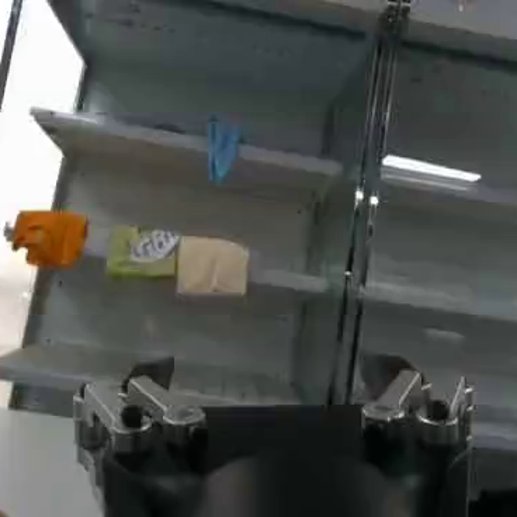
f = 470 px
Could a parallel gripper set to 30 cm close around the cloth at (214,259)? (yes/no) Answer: yes
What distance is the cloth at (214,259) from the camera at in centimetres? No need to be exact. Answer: 127
